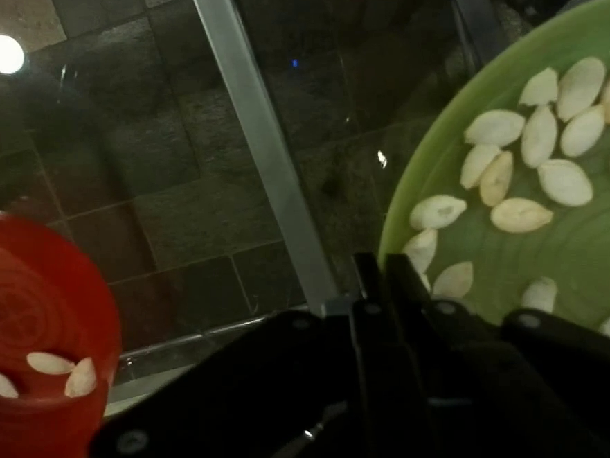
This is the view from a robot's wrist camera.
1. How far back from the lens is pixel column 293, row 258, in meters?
0.226
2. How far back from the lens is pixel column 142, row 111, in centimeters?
93.6
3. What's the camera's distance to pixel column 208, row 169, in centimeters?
96.1
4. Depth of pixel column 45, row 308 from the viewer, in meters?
0.215
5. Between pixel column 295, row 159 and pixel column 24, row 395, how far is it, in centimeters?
16.4
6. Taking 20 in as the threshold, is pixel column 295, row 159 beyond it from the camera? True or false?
false
